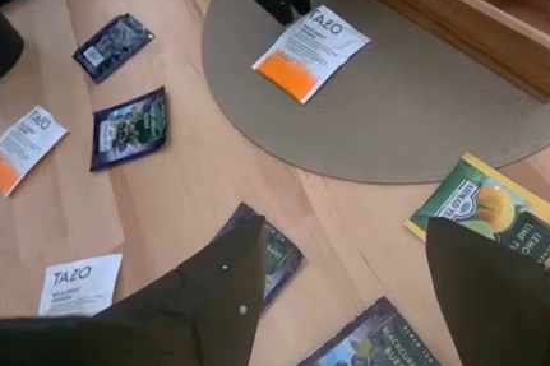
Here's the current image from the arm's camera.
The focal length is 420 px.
(1) Toward the white-and-orange tea packet seen at [318, 43], how far does the wooden tray seen at [525, 3] need to go in each camera direction: left/right, up/down, forward/back?
Options: right: 157 mm; down: 20 mm; forward: 41 mm | left: 157 mm; down: 20 mm; forward: 41 mm
Solution: left: 157 mm; down: 20 mm; forward: 41 mm
(2) Is the width of the white-and-orange tea packet over 200 mm?
Options: Yes | No
Solution: No
